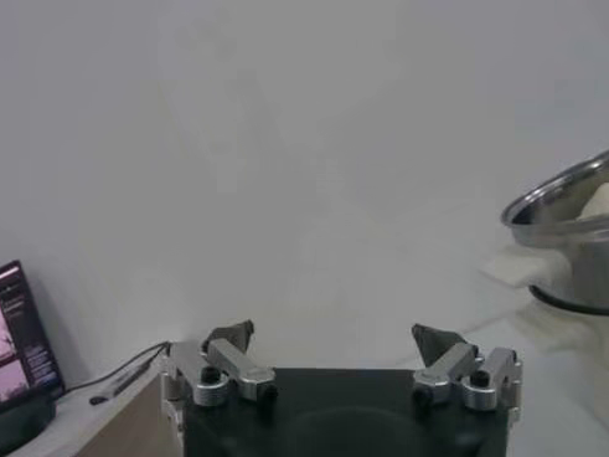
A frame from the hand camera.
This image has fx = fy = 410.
### Find the depth of the spot at pixel (455,173). In cm, please. No need to be exact. Return JSON.
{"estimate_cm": 67}

### Find the depth of the spot at pixel (578,262). In cm, please. No need to be exact. Return JSON.
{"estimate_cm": 28}

### Find the depth of the spot at pixel (547,390). In cm, please. No need to be exact. Return JSON.
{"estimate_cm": 46}

### Find the depth of the spot at pixel (29,194). In cm, please. No need to be exact. Return JSON.
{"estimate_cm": 76}

### Find the depth of the spot at pixel (391,226). In cm, please. No need to be exact. Return JSON.
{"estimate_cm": 69}

### Find the depth of the spot at pixel (93,170). In cm, please. No need to be exact. Return JSON.
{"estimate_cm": 74}

